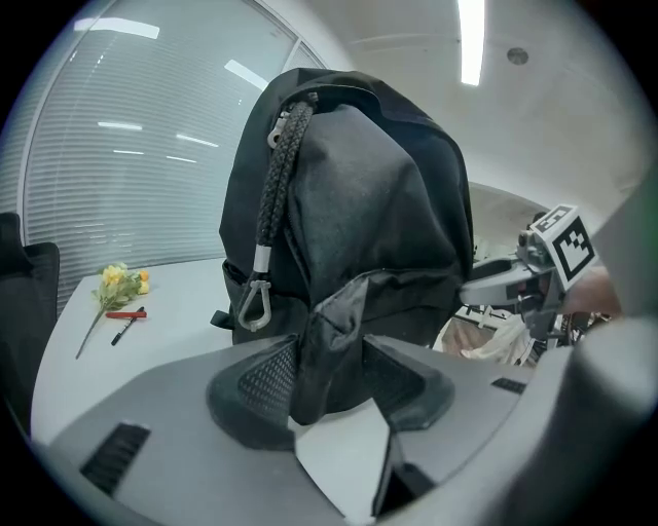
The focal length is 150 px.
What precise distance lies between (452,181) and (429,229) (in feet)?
0.26

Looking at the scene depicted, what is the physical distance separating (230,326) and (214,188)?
2.329ft

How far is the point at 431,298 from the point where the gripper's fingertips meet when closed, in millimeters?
136

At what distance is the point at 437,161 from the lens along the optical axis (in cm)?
14.7

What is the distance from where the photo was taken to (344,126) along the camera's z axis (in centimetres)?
10.0

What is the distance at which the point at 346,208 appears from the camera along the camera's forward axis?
0.10 m

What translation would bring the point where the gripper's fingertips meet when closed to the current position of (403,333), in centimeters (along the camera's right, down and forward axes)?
(8.1, 3.4, 5.8)

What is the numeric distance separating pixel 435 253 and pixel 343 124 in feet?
0.53

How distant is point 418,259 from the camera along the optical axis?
0.16 m

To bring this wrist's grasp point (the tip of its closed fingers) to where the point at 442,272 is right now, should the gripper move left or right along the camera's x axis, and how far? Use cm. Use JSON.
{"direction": "right", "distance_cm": 13.6}

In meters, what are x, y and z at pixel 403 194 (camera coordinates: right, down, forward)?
(0.068, -0.062, 0.130)

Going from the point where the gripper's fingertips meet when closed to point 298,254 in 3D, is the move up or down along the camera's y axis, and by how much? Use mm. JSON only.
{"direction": "up", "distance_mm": 58}

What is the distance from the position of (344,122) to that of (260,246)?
0.386 ft

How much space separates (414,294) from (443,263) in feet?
0.20

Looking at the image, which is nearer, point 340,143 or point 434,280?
point 340,143

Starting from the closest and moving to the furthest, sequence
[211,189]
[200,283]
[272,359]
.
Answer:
[272,359], [200,283], [211,189]

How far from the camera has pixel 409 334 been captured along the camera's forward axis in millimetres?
173

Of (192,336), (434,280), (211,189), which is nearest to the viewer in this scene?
(434,280)

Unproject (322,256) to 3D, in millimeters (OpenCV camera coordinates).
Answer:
(-5, -4, 99)

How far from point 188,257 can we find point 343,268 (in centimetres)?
84.6

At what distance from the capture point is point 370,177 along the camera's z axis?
0.352ft

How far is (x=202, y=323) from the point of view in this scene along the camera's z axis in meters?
0.34

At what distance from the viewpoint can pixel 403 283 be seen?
151mm

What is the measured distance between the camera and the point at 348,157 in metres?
0.10

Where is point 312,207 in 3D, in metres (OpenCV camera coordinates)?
(-0.012, -0.036, 0.097)

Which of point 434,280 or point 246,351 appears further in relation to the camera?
point 434,280

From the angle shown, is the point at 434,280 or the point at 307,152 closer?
the point at 307,152
